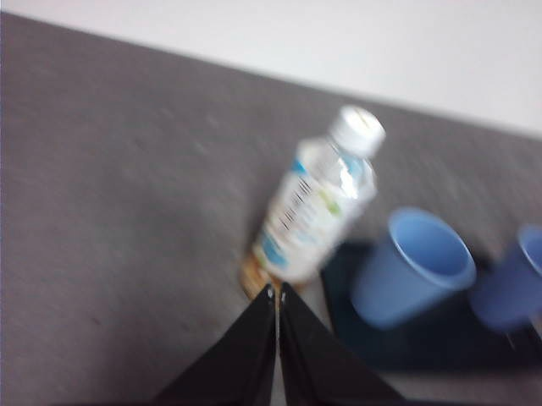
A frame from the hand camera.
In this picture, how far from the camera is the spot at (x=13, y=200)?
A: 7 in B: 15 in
B
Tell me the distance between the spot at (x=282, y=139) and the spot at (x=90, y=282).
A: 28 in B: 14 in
B
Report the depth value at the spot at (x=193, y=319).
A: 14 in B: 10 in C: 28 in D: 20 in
A
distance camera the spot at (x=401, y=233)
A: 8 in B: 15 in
B
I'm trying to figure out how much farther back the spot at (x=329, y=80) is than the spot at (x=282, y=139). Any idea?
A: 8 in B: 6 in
B
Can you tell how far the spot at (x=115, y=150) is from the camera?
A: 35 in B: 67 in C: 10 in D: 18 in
D
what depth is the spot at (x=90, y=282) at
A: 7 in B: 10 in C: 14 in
C
